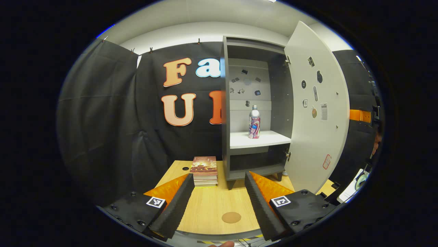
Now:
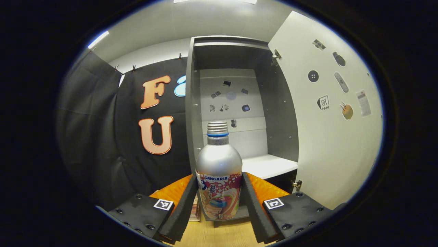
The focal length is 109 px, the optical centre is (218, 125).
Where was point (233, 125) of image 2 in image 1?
[247, 105]
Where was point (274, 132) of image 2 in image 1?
[277, 114]
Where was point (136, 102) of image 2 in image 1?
[157, 80]
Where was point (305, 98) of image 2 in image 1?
[300, 96]
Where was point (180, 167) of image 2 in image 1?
[199, 136]
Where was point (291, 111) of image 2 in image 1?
[290, 102]
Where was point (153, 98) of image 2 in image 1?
[176, 78]
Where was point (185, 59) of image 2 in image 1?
[204, 44]
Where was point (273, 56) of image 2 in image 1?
[286, 60]
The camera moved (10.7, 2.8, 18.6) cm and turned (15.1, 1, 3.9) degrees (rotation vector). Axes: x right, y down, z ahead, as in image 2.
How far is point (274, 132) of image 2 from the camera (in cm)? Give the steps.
In image 1: (277, 114)
Lens distortion: too large to triangulate
Depth ≈ 50.0 cm
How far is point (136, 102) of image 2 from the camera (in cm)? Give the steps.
In image 1: (157, 80)
Lens distortion: too large to triangulate
Depth ≈ 75.8 cm
